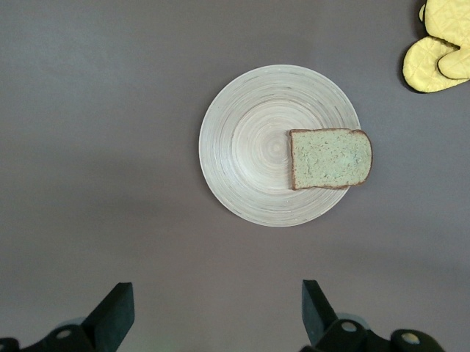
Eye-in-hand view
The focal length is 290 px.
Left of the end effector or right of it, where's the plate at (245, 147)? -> right
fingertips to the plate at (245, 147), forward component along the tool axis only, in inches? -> 15.8 inches
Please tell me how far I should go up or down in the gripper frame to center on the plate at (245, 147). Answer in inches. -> up by 3.6 inches
